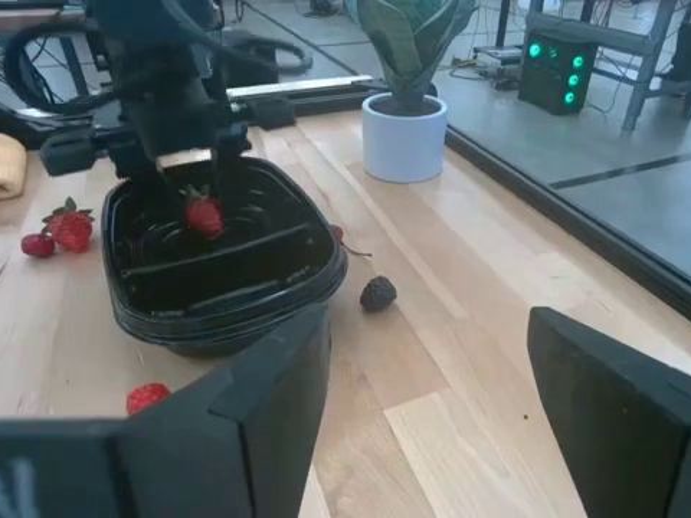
Imagine someone sliding the held strawberry at (202, 216) over to the dark blackberry at (379, 294). Right or left, in the image?
(a) left
(b) right

b

Is the gripper located right or left of the tupperware at (235, 288) in the camera view?
(a) left
(b) right

b

To get the held strawberry at (202, 216) to the dark blackberry at (379, 294), which way does it have to go in the frame: down or up?
(a) up
(b) down

b

